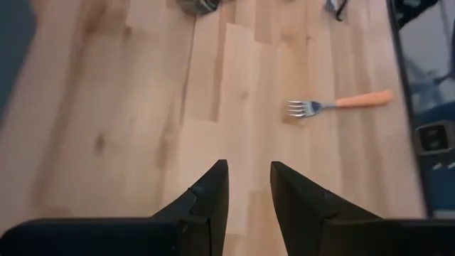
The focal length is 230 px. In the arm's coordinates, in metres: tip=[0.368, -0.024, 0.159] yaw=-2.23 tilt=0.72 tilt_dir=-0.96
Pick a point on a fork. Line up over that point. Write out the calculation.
Fork: pixel (302, 109)
Where the gripper would land: (202, 193)
Gap right in the image ≈ 0.137 m
Gap up in the image ≈ 0.116 m
Image right, in the arm's axes = (cos(yaw), sin(yaw)) = (cos(-2.23), sin(-2.23)) = (-0.612, -0.790)
Image up, in the arm's axes = (-sin(yaw), cos(yaw)) = (0.790, -0.612)
Move = gap right · image right + gap up · image up = 0.137 · (-0.612, -0.790) + 0.116 · (0.790, -0.612) = (0.008, -0.179) m
Goal = tip + move = (0.368, -0.024) + (0.008, -0.179) = (0.376, -0.203) m
Distance to move = √(0.008² + (-0.179)²) = 0.179 m
Lined up already (within 0.02 m)? 0.179 ≥ 0.02, so no
